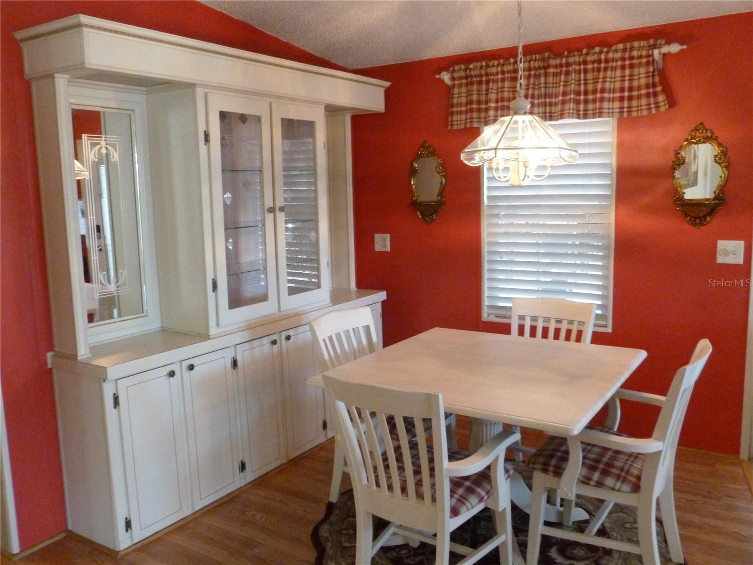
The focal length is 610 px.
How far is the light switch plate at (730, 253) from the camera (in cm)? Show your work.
Edges: (716, 252), (744, 252)
Actual size: about 14.6 cm
Apparent size = 744 - 716 = 28 px
Distance from the camera = focal length * actual size / apparent size = 610 * 14.6 / 28 = 318.1 cm
